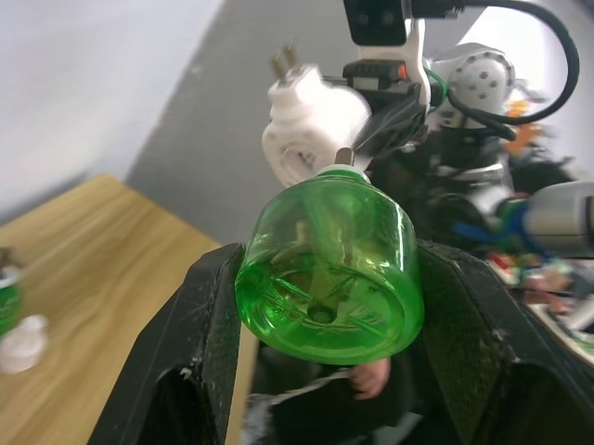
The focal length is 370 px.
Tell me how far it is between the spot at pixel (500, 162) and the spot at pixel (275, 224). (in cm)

That's roughly 27.6 cm.

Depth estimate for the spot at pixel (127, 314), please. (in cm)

Around 36.2 cm.

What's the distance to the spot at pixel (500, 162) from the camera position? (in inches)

Approximately 11.7 in.

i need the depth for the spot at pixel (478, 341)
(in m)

Approximately 0.062 m.

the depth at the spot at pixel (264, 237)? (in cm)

I'd say 8.5 cm.

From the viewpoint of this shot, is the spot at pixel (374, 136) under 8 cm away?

No.

